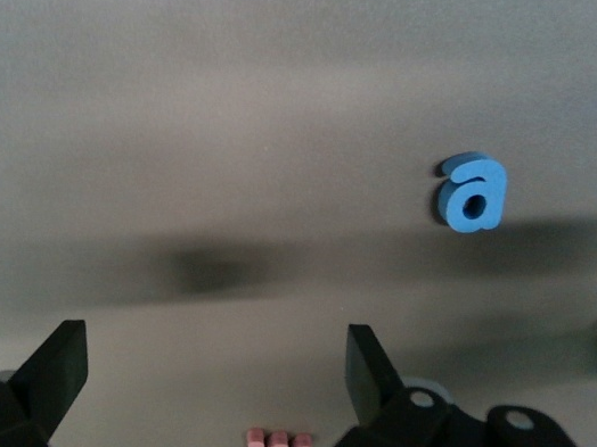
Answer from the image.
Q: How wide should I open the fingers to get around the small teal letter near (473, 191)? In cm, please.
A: about 2.5 centimeters
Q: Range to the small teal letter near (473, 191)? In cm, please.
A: about 17.5 centimeters
